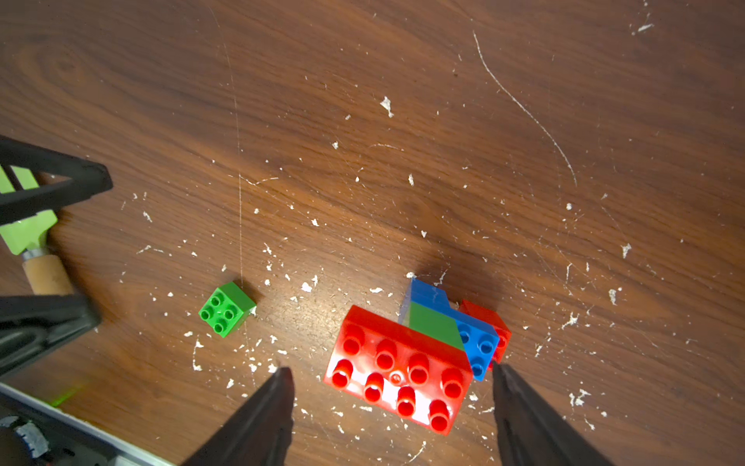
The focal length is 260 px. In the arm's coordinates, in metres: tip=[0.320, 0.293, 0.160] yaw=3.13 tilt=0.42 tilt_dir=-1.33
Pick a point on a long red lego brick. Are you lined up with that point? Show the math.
Long red lego brick: pixel (391, 366)
Spot straight below the gripper: (391, 354)
Gap right in the picture ~ 0.000 m
Gap up in the picture ~ -0.004 m
Picture right, in the arm's axes = (cos(yaw), sin(yaw)) = (cos(3.13), sin(3.13)) = (-1.000, 0.012)
Picture up, in the arm's axes = (-sin(yaw), cos(yaw)) = (-0.012, -1.000)
Move = gap right * picture right + gap up * picture up = 0.000 * (-1.000, 0.012) + (-0.004) * (-0.012, -1.000) = (0.000, 0.004) m
Goal = tip + move = (0.320, 0.293) + (0.000, 0.004) = (0.320, 0.297) m
Distance to move = sqrt(0.000**2 + 0.004**2) = 0.004 m
Lined up (within 0.02 m)? 0.004 < 0.02, so yes
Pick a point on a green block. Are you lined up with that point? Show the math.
Green block: pixel (229, 306)
Spot straight below the gripper: (391, 354)
Gap right in the picture ~ -0.152 m
Gap up in the picture ~ -0.016 m (measured in the arm's xy plane; from this camera angle, the point appears above the landing spot)
Picture right, in the arm's axes = (cos(yaw), sin(yaw)) = (cos(3.13), sin(3.13)) = (-1.000, 0.012)
Picture up, in the arm's axes = (-sin(yaw), cos(yaw)) = (-0.012, -1.000)
Move = gap right * picture right + gap up * picture up = -0.152 * (-1.000, 0.012) + (-0.016) * (-0.012, -1.000) = (0.152, 0.014) m
Goal = tip + move = (0.320, 0.293) + (0.152, 0.014) = (0.472, 0.307) m
Distance to move = sqrt(0.152**2 + 0.014**2) = 0.153 m
Lined up (within 0.02 m)? 0.153 >= 0.02, so no
